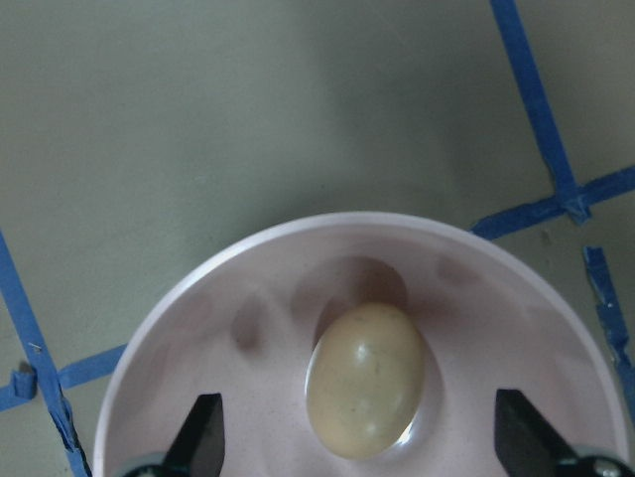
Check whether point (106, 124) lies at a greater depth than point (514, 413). yes
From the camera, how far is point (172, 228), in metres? 0.195
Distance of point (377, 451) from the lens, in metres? 0.165
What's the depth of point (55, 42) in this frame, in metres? 0.191
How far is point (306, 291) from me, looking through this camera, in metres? 0.187
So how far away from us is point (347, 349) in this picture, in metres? 0.164
